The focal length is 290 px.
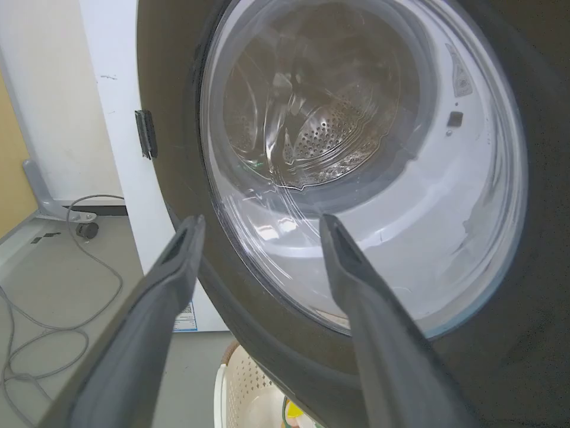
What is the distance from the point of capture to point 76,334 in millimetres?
634

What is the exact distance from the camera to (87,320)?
0.66 metres

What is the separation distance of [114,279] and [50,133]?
527 millimetres

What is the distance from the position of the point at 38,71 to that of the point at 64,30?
0.491ft

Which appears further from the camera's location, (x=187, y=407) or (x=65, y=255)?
(x=65, y=255)

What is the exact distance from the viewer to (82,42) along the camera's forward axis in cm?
73.7

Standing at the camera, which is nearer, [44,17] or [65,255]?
[44,17]

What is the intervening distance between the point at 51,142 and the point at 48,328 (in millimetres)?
591

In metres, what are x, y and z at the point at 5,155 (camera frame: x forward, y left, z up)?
(0.776, 0.821, 0.171)

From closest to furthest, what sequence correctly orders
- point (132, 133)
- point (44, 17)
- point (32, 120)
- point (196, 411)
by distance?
point (132, 133) → point (196, 411) → point (44, 17) → point (32, 120)

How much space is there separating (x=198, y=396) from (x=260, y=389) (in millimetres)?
119

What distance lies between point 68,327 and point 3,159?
544 millimetres

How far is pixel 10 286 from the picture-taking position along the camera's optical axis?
0.74 meters

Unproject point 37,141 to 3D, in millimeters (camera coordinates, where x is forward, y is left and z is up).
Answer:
(870, 801, 233)

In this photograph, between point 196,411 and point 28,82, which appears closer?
point 196,411

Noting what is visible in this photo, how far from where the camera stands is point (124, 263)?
83.7cm

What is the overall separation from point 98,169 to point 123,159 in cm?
68.0

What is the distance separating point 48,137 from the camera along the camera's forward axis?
2.852 feet

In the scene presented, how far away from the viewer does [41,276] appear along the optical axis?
0.78 meters

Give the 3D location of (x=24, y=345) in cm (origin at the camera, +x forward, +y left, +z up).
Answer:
(60.2, 58.3, -29.5)

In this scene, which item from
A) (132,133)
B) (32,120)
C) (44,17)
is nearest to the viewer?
(132,133)

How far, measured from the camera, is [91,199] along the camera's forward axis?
998mm

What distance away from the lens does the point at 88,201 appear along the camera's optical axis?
999 mm
